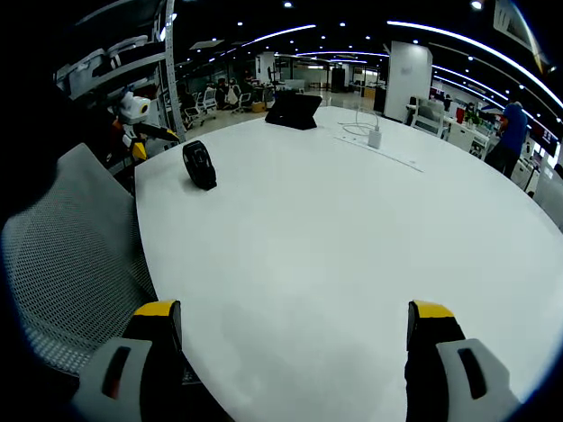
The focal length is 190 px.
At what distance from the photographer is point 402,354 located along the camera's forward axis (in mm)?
121

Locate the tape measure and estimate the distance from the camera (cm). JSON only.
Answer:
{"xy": [199, 164], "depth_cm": 33.9}

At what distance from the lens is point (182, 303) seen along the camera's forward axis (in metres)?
0.182

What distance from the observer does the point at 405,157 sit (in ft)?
1.532

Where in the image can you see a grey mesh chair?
(73, 264)

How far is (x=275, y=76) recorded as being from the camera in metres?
4.658

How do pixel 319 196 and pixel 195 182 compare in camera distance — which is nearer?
pixel 319 196

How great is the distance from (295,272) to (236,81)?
6.014 m

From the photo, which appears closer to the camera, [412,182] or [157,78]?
[412,182]

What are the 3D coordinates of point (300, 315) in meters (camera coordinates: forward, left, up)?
(0.173, -0.018, -0.106)

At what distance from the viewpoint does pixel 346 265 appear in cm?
21.5

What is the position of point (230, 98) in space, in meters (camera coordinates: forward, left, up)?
(4.201, 1.346, 2.906)

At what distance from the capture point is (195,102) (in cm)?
352.8

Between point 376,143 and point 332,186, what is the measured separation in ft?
0.898

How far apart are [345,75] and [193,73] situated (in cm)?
491.6

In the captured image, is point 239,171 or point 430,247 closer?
point 430,247

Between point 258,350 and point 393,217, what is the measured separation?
271 millimetres

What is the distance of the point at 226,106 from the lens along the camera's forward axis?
4432 mm

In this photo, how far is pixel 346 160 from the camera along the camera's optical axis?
0.437 m
